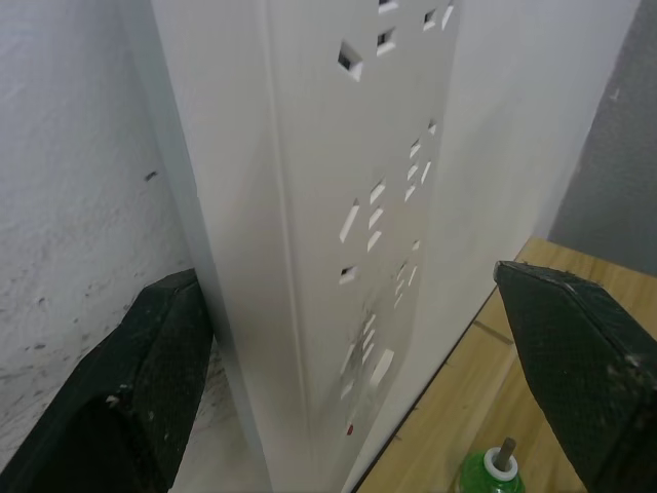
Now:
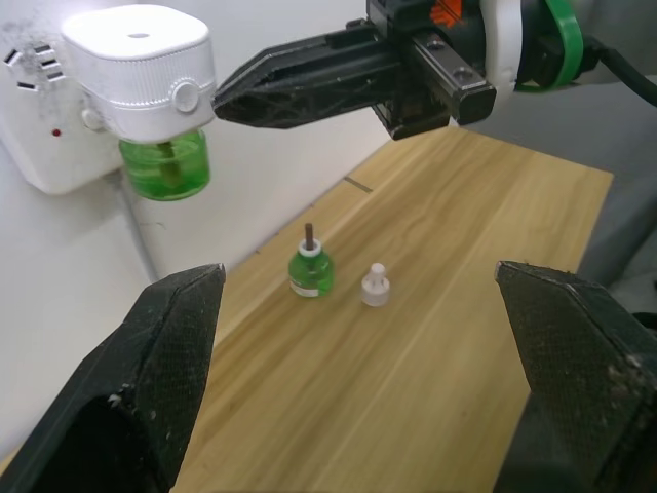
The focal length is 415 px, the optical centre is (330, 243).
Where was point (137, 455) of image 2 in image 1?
on the gripper
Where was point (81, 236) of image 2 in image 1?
out of view
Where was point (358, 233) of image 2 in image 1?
[519, 409]
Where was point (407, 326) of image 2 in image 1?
out of view
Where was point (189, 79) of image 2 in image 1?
hidden
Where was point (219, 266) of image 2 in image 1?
moved
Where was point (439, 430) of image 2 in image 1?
out of view
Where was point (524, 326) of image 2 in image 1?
on the gripper
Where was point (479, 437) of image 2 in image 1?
out of view
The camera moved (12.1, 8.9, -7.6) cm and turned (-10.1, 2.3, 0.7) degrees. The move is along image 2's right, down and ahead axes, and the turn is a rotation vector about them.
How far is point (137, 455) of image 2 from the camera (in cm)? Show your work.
Same point in image 1: it moves with the camera, so can't triangulate
Depth by eye ≈ 6.2 cm
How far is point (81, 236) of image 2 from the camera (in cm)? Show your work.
Same point in image 1: out of view, so can't triangulate
Depth by eye ≈ 26.2 cm
